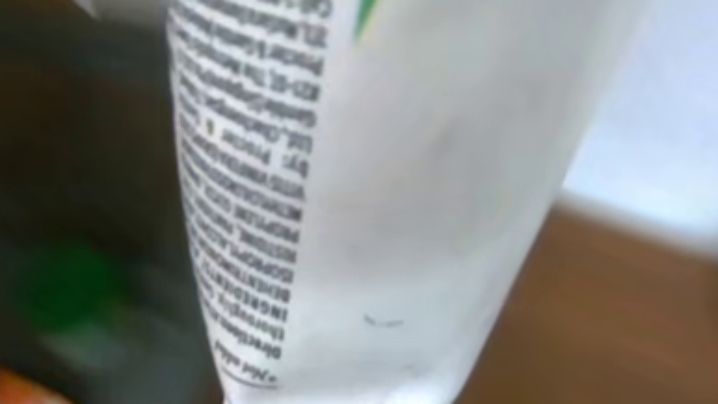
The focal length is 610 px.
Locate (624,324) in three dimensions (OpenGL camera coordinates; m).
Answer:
(0.241, -0.111, -0.568)

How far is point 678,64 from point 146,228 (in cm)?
45.0

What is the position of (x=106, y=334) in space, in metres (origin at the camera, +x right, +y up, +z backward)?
(-0.195, -0.101, -0.462)

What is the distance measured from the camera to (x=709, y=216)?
589 millimetres

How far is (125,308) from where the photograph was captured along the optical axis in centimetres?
48.1

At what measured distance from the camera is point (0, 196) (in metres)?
0.491

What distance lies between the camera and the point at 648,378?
540 millimetres

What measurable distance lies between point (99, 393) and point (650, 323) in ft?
1.570

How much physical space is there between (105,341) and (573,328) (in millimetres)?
401

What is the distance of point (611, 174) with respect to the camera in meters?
0.593

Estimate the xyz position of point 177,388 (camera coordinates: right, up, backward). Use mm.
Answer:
(-140, -142, -466)

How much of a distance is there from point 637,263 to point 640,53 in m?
0.223

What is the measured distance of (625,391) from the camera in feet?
1.739

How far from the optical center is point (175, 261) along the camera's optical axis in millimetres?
509

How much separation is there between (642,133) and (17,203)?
1.794ft

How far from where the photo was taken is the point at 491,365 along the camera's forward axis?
533 millimetres

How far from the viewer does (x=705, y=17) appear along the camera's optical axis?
444 millimetres
